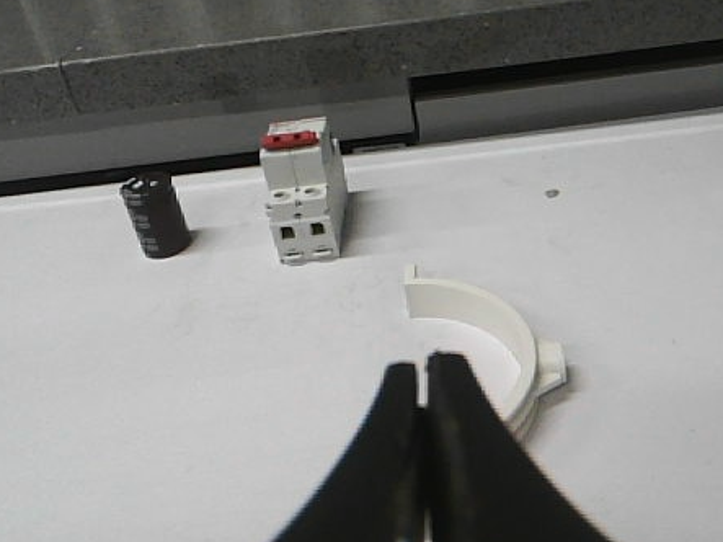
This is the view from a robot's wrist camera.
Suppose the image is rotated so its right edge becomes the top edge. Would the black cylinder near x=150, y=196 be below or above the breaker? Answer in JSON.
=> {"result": "below"}
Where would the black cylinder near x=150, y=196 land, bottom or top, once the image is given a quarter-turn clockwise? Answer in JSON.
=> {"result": "top"}
